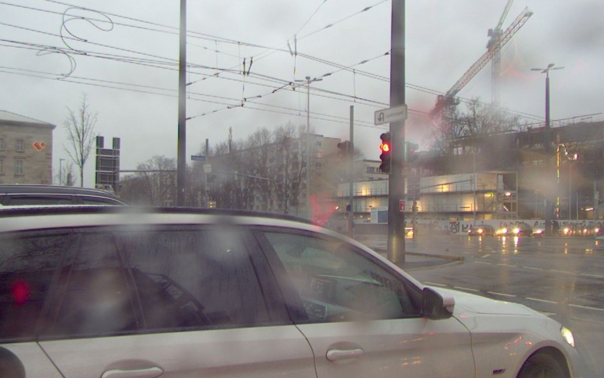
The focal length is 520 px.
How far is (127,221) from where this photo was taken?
2060 millimetres

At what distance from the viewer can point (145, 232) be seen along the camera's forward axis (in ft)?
6.90

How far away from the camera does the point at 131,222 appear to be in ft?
6.71

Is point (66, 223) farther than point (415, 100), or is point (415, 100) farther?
point (415, 100)

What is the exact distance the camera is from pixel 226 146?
23.2 meters

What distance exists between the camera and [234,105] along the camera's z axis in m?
23.1

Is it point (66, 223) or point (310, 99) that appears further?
point (310, 99)

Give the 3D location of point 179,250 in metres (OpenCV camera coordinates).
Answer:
(-0.54, 0.26, 2.24)

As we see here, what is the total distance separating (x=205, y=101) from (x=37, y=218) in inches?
852

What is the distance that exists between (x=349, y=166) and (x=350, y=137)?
0.95 metres

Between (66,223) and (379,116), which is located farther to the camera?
(379,116)

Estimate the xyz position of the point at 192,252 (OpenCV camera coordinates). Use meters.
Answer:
(-0.48, 0.27, 2.26)

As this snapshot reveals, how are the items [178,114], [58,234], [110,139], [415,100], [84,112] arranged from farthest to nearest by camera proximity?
[110,139]
[178,114]
[84,112]
[415,100]
[58,234]

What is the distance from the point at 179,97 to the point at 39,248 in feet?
71.0

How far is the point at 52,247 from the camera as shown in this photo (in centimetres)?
186

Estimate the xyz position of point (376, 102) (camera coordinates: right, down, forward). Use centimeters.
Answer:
(208, -235, 1544)

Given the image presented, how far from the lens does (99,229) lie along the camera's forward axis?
2.00 metres

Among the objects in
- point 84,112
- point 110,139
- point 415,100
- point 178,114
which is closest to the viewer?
point 415,100

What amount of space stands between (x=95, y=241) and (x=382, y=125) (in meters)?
13.8

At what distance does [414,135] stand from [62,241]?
1384 cm

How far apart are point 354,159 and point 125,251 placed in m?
13.8

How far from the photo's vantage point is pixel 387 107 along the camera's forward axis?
15.3m

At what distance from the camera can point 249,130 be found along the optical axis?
917 inches
